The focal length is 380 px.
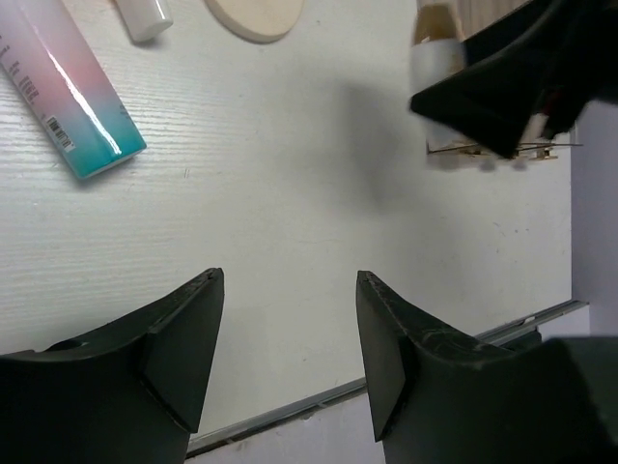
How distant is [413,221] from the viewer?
0.419m

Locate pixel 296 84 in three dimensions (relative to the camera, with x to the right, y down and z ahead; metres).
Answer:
(-0.004, -0.132, 0.330)

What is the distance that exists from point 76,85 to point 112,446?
20.4 cm

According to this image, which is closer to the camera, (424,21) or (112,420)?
(112,420)

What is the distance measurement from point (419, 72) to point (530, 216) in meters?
0.403

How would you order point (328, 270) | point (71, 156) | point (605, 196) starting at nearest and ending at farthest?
point (71, 156)
point (328, 270)
point (605, 196)

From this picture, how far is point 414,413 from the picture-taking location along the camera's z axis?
2.82 inches

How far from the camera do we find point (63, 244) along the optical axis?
23.9 centimetres

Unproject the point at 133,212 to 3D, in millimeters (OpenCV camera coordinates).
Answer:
(-116, -16, 261)

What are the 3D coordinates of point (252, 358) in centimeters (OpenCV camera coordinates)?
(-4.1, 10.2, 31.4)

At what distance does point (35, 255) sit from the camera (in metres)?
0.231

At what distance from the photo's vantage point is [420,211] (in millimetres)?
424

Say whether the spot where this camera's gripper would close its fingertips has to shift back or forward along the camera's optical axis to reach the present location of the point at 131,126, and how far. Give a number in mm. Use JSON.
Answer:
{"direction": "forward", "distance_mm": 78}

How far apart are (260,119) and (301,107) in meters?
0.044

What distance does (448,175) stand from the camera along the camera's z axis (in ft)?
1.478

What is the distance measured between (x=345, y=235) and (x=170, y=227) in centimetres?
16.4

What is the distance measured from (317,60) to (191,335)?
11.91 inches

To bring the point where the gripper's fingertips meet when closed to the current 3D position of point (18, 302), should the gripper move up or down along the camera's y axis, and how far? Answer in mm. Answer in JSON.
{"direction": "down", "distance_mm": 23}

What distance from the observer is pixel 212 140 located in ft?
0.954

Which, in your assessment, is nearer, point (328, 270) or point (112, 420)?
point (112, 420)

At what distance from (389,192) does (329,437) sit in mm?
247

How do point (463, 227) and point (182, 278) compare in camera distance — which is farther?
point (463, 227)

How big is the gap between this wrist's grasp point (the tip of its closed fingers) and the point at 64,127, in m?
0.157

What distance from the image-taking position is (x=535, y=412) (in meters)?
0.040

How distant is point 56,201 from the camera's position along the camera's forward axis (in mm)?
236

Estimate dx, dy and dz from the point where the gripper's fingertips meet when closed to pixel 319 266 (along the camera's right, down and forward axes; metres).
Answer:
(0.021, 0.011, 0.200)

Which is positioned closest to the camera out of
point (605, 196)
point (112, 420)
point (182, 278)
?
point (112, 420)
